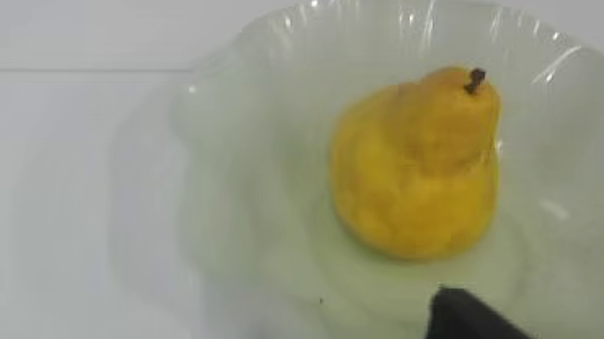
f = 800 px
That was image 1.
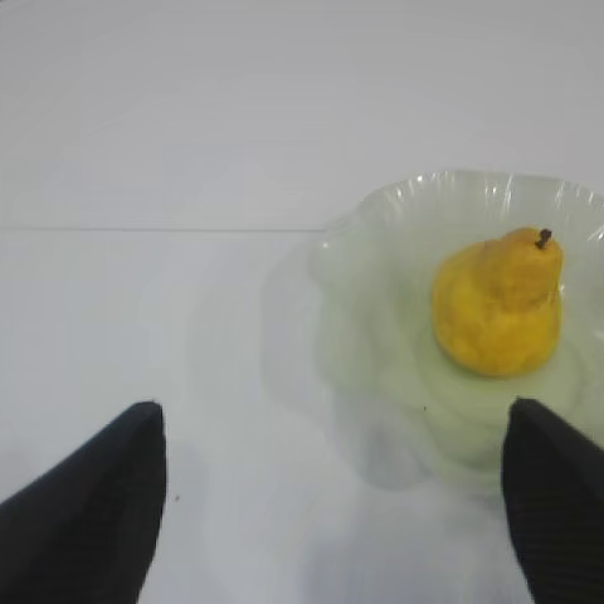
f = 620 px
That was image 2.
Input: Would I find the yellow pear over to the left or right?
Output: Right
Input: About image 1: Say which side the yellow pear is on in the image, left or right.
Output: Right
